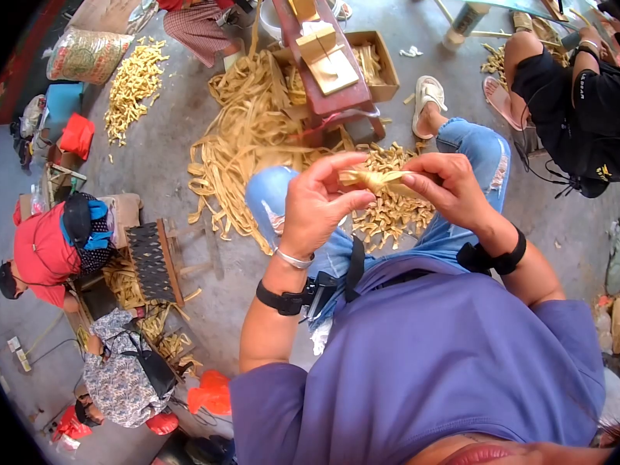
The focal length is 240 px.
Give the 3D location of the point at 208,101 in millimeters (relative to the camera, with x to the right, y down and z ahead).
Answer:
(-486, -605, 914)

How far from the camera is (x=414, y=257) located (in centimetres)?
40.5

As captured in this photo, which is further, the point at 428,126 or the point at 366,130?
the point at 366,130

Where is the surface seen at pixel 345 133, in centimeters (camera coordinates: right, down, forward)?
(12.6, -36.3, 81.6)

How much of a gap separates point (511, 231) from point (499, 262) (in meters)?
0.05

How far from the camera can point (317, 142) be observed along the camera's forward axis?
0.76 metres

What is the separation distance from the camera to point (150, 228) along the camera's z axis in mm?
749

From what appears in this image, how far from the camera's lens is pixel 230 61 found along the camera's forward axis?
0.78 m

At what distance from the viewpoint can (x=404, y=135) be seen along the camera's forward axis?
2.546 ft

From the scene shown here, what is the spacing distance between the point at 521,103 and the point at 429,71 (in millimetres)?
398

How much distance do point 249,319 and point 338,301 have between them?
181 mm

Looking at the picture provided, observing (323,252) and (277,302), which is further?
(323,252)

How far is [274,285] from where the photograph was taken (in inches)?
11.34

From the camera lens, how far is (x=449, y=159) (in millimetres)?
213

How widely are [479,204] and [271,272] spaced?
25.5 centimetres

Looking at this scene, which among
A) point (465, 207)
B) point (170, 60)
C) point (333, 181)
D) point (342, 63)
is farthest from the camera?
point (170, 60)

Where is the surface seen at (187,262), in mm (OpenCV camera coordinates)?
(-640, 157, 1113)

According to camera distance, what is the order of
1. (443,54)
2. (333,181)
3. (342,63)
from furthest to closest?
(443,54)
(342,63)
(333,181)

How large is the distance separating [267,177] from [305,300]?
0.683 ft

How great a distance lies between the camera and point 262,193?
1.278ft

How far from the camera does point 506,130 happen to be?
2.240 ft

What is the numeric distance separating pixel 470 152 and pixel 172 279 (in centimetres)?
94.0

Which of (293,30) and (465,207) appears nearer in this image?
(465,207)
